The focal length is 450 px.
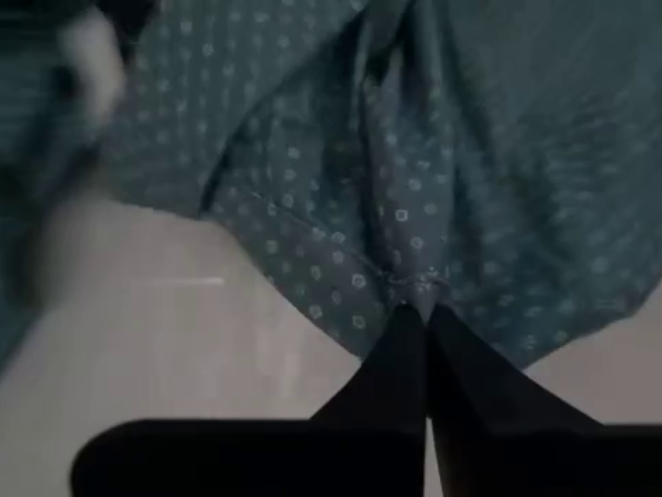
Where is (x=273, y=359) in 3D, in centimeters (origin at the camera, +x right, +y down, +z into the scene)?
(-2.7, 5.4, 22.2)

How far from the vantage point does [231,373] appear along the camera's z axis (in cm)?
22.4

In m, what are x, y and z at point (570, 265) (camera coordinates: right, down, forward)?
(0.099, 0.007, 0.176)

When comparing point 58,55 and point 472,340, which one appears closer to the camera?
point 472,340

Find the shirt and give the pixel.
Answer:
(408, 280)

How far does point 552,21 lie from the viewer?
19.5 centimetres

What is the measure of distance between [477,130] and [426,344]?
0.448 feet

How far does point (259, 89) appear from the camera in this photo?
175 mm

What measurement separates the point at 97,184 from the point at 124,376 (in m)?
0.10

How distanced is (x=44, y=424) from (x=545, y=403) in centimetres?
25.3

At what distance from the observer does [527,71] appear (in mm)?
193

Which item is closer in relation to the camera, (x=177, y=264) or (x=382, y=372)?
(x=382, y=372)

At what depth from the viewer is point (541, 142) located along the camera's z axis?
192 mm

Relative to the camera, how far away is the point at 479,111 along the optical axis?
0.622ft

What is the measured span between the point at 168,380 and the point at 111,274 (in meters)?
0.06

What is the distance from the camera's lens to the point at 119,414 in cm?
23.0

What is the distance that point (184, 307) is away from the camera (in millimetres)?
233

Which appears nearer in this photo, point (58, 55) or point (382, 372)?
point (382, 372)
